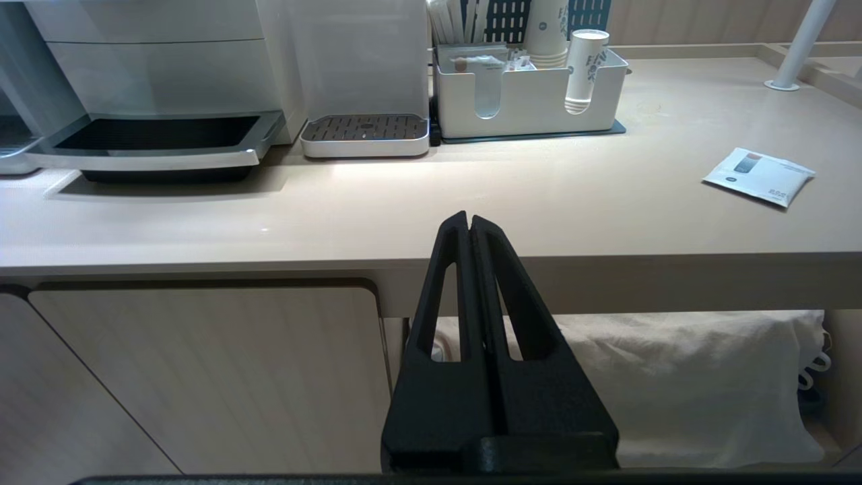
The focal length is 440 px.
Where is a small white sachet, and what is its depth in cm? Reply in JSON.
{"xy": [755, 174], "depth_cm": 58.5}
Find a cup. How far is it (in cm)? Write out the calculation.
Position in the image: (588, 54)
Opposite edges: (566, 61), (598, 67)
Apparent span = sqrt((598 - 566)^2 + (67 - 61)^2) = 33 px
True span: about 4.7 cm
Distance = focal length * true span / apparent span = 440 * 4.7 / 33 = 62.7 cm
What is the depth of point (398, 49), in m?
0.636
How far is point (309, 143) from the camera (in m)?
0.633
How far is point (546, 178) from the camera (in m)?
0.594
